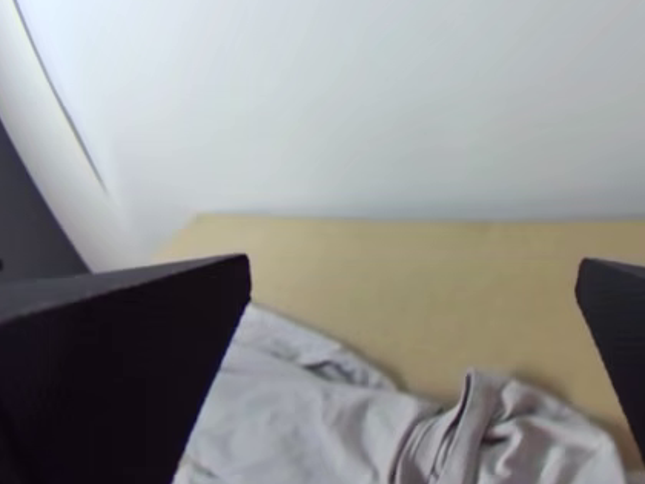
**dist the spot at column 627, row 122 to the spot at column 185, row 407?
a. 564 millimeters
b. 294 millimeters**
a

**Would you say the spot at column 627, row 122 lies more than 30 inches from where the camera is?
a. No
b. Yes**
a

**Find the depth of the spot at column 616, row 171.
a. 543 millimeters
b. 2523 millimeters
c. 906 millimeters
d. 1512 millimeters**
a

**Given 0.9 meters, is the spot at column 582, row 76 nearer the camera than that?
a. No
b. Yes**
b

